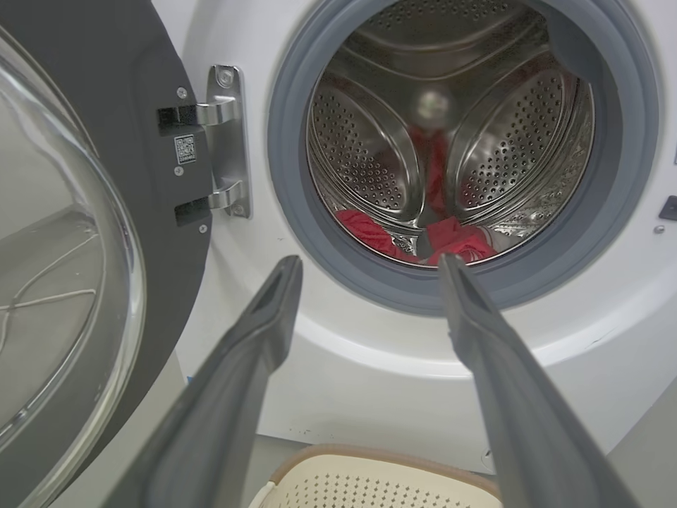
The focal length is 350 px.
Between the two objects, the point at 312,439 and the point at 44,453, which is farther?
the point at 312,439

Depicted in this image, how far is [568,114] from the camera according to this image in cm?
59.8

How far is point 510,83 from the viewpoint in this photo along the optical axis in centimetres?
58.3

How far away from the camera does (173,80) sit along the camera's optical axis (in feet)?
0.838

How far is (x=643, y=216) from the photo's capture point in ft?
0.959

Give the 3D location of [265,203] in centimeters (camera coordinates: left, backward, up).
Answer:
(7.5, -37.0, 5.2)

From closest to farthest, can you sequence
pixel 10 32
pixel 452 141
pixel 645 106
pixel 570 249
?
pixel 10 32, pixel 645 106, pixel 570 249, pixel 452 141

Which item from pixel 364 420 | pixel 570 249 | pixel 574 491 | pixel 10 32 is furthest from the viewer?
pixel 364 420

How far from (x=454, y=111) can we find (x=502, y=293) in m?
0.400

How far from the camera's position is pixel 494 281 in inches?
15.24

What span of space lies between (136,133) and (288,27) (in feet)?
0.466

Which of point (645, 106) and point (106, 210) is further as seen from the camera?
point (645, 106)

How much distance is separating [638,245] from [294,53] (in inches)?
14.25

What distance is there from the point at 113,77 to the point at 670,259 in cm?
48.1

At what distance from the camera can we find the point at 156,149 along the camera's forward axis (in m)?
0.263

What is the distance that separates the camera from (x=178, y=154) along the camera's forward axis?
0.279 meters

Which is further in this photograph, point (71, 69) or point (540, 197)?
point (540, 197)

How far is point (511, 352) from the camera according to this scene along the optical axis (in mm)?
68

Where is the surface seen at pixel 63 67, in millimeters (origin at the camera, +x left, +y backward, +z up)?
(151, -201, 103)

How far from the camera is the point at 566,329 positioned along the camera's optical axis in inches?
14.70

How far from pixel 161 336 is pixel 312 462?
0.246 metres

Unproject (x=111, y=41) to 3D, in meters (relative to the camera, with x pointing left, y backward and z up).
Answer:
(0.135, -0.215, 0.126)

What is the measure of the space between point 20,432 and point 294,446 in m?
0.414
